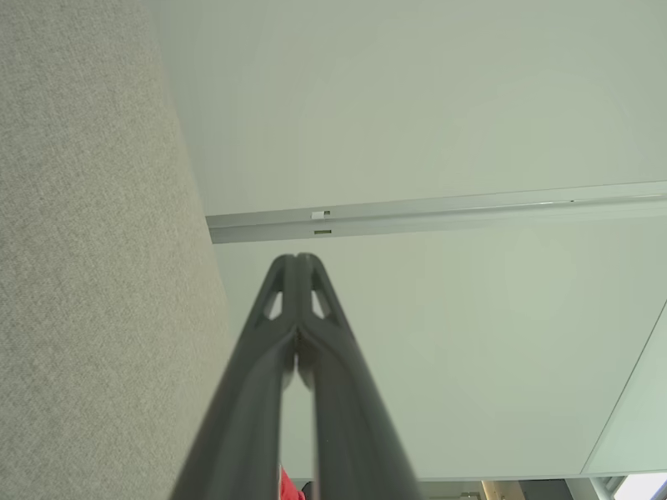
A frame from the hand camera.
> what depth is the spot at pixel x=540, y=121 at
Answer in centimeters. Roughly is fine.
Depth: 68 centimeters.
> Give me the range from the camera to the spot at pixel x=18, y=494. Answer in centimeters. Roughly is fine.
About 16 centimeters.
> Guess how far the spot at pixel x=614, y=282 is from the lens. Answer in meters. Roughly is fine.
It's 0.84 meters away.
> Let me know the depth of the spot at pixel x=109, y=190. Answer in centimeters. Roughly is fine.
I'd say 24 centimeters.
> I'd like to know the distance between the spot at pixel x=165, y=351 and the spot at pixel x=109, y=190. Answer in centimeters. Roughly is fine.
That's roughly 14 centimeters.
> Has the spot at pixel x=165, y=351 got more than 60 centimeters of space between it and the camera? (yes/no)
No
